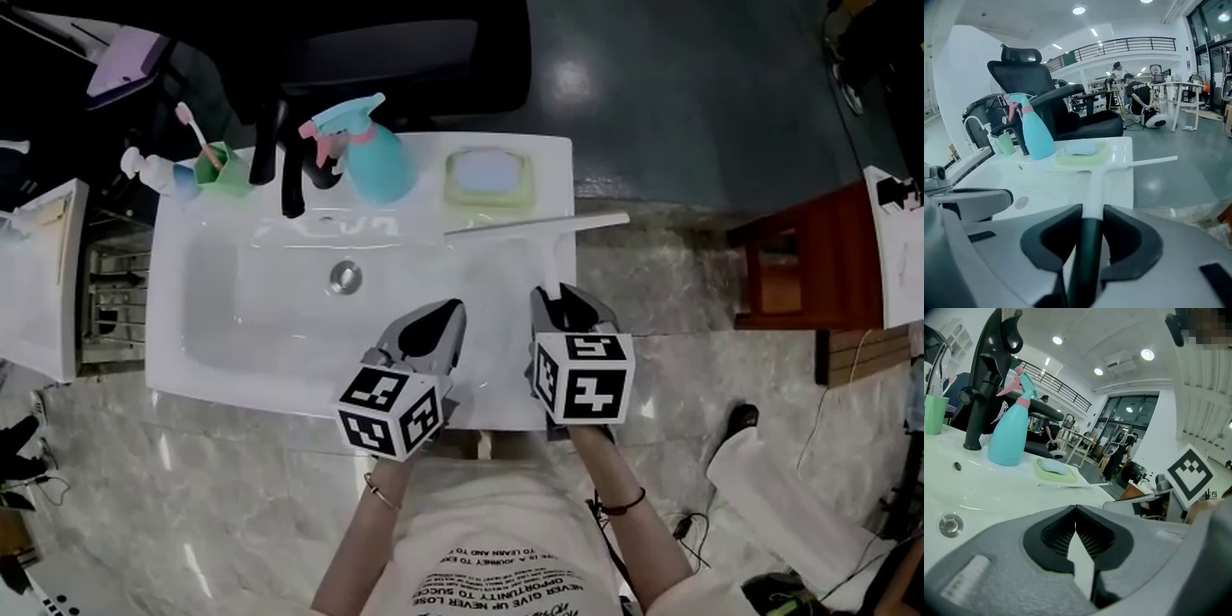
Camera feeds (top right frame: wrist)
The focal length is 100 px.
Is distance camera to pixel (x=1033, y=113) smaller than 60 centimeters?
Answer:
yes
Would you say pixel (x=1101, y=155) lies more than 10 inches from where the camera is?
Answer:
no
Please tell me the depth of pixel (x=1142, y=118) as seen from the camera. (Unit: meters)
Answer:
1.428 meters
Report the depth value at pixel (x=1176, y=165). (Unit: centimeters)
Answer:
62.8 centimeters
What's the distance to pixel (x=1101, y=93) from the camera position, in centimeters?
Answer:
70.4 centimeters
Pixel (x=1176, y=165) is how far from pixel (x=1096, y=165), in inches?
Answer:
36.6 inches
